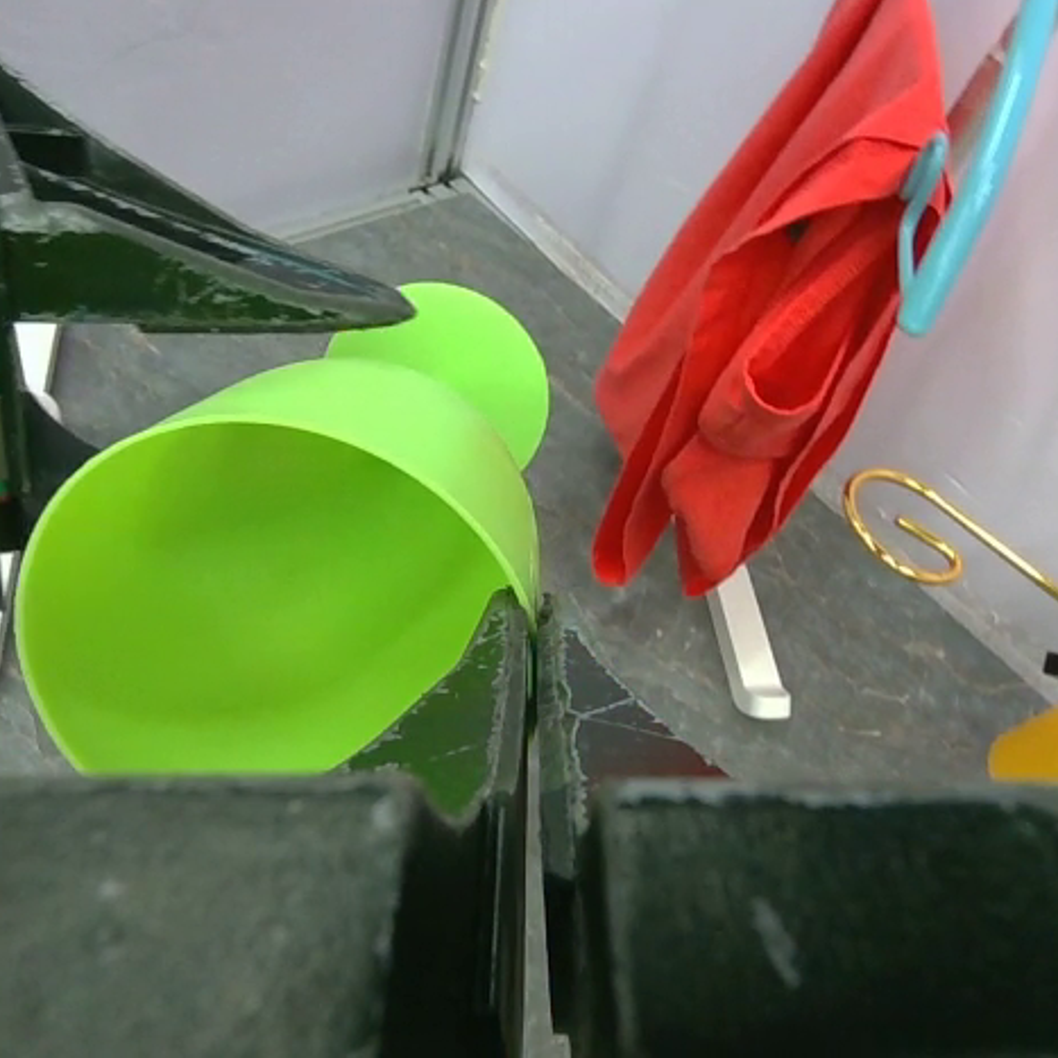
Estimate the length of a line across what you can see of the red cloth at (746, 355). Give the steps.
Real size ≈ 32.1 cm
Endpoints: (627, 580), (929, 13)
Size in pixels = sqrt((929 - 627)^2 + (580 - 13)^2) = 642 px
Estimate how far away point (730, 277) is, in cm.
38.3
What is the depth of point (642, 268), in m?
0.810
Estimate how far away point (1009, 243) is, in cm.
56.5
